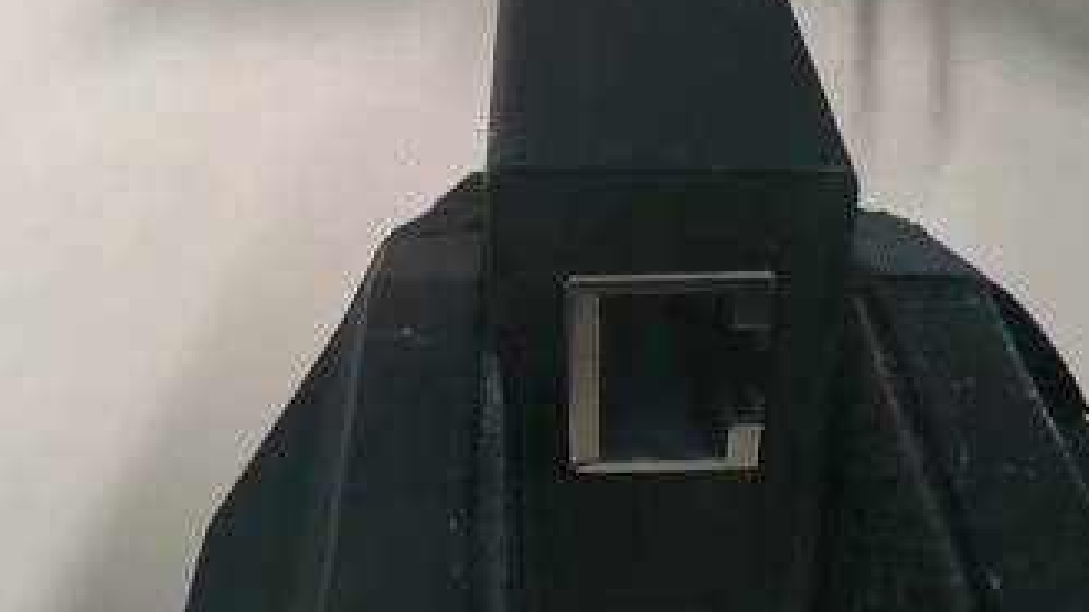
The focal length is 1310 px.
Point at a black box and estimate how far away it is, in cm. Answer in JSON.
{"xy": [660, 315], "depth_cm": 7.3}
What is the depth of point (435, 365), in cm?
7.2
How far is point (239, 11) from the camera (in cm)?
27.7
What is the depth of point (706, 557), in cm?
7.8
